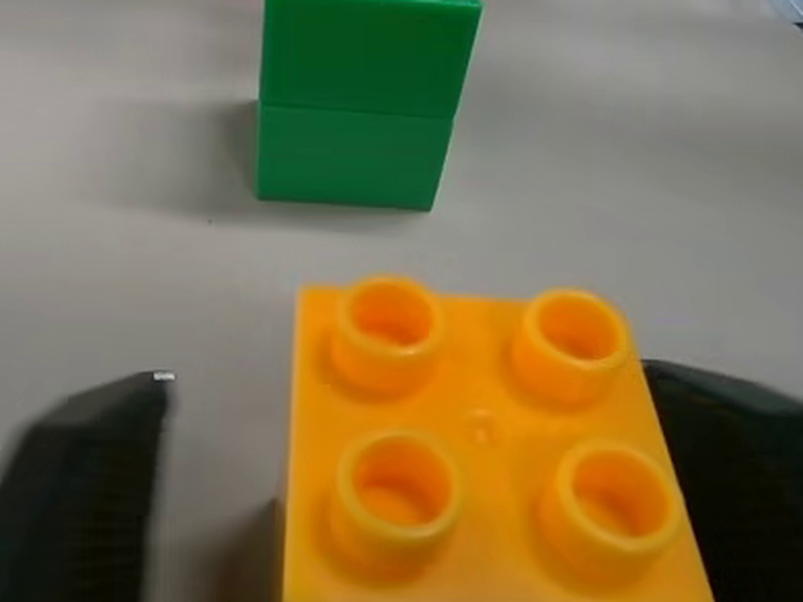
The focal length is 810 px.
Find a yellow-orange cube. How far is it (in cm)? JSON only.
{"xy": [491, 576], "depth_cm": 6.5}
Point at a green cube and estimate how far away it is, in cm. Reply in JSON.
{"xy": [374, 3], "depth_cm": 11.2}
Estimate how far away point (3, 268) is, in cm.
12.1
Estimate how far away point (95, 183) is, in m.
0.137
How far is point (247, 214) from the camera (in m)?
0.137
